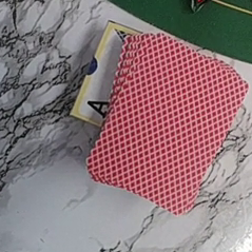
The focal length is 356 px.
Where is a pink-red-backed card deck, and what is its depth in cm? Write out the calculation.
Pixel: (167, 121)
Opposite edges: (132, 192), (193, 49)
Apparent size = √((193 - 132)² + (192 - 49)²) = 155 px
True size ≈ 8.9 cm
Distance = focal length · true size / apparent size = 356 · 8.9 / 155 = 20.4 cm
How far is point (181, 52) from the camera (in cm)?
19.1
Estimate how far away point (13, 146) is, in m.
0.243
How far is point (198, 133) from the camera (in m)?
0.192
